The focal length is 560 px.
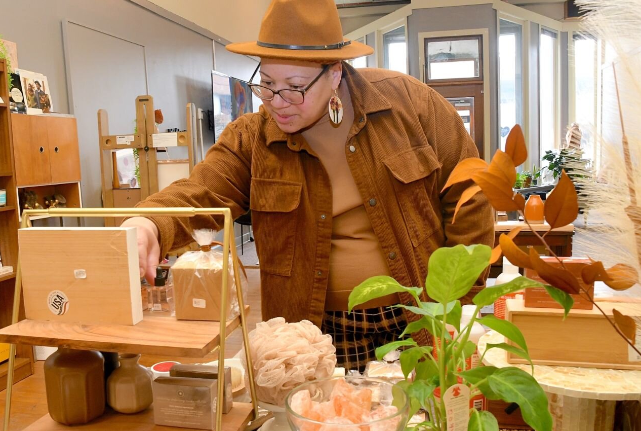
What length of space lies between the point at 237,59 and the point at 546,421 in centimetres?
879

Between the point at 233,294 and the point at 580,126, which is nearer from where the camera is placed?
the point at 580,126

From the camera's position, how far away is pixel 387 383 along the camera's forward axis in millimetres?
719

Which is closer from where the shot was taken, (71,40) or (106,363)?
(106,363)

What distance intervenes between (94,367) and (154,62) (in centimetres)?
548

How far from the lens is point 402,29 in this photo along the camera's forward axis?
1073cm

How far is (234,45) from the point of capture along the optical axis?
5.43 ft

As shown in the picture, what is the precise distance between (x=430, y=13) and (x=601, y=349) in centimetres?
989

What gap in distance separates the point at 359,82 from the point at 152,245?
2.84 feet

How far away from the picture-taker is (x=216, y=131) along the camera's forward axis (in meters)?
7.25

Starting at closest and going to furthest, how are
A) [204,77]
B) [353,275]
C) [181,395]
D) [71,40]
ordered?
[181,395] → [353,275] → [71,40] → [204,77]

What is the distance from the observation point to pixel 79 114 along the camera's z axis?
15.4 feet

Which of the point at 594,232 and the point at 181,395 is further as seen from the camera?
the point at 181,395

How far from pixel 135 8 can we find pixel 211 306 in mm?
5373

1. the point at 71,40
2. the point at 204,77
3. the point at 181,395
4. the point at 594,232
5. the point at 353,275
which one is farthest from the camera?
the point at 204,77

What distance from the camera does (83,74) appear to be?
479 centimetres

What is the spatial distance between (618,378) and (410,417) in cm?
61

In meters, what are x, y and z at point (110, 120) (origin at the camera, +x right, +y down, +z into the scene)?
(-1.95, -0.88, 5.20)

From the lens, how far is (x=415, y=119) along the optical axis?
1790mm

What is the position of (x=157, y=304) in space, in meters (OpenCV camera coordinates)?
(-0.33, 0.18, 1.12)

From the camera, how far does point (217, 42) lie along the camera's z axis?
25.5ft

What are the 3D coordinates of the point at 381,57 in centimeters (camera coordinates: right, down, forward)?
(115, -302, 1087)

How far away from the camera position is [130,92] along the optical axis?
5.53 m
